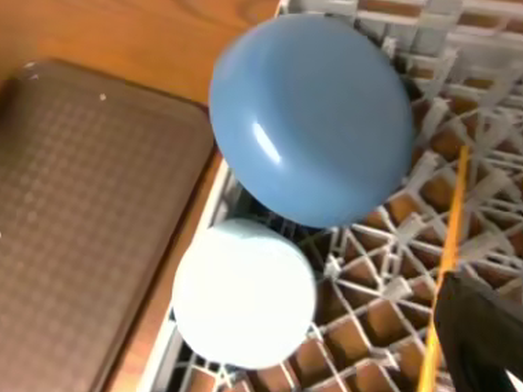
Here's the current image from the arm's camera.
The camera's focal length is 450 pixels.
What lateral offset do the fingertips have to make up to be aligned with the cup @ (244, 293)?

2.5 centimeters right

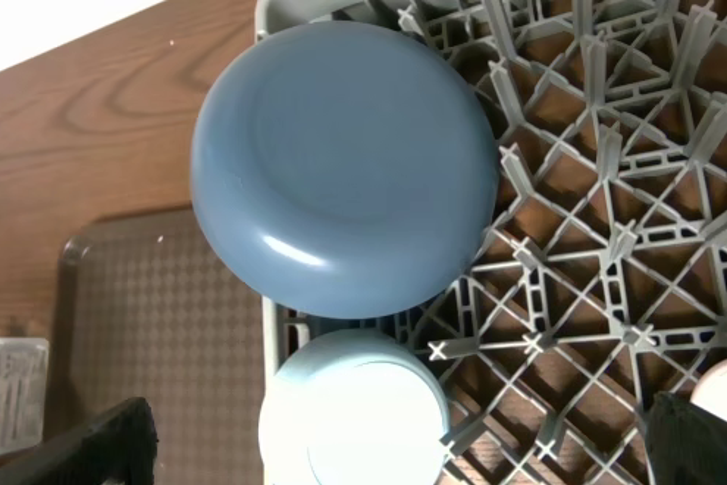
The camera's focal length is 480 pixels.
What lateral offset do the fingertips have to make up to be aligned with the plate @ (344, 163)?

3.5 centimeters left

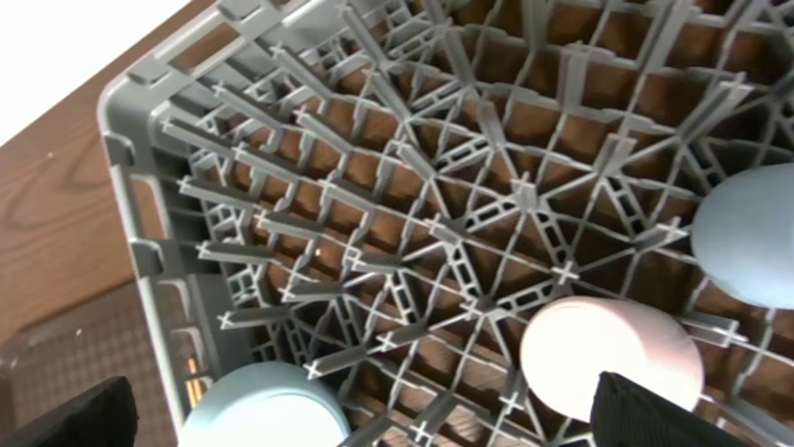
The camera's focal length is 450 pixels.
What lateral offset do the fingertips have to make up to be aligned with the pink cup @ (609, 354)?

11.1 centimeters right

